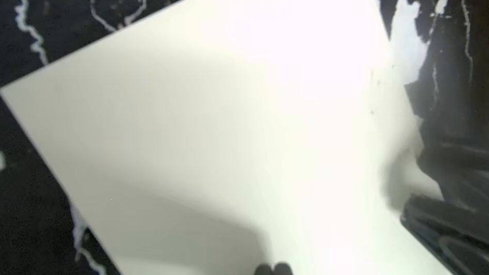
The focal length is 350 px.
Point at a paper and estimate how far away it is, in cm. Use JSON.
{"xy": [221, 133], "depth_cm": 9.4}
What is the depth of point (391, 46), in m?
0.125
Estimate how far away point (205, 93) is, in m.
0.092
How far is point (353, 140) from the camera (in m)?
0.116
